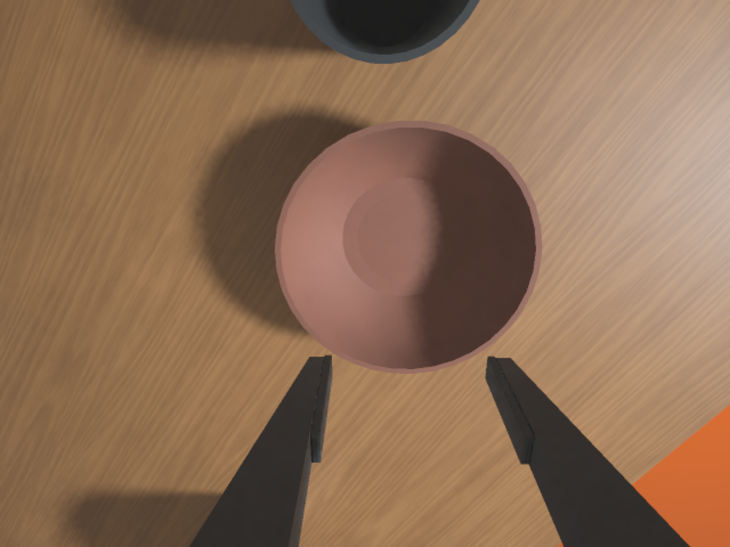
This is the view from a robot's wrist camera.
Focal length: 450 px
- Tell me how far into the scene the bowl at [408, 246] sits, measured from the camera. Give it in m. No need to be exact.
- 0.26 m.
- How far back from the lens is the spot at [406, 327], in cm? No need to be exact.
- 26 cm.
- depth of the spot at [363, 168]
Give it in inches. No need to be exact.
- 9 in.
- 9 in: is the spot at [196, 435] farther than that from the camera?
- Yes.
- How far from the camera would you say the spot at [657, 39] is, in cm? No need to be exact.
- 22 cm.
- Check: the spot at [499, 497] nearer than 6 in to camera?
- No.
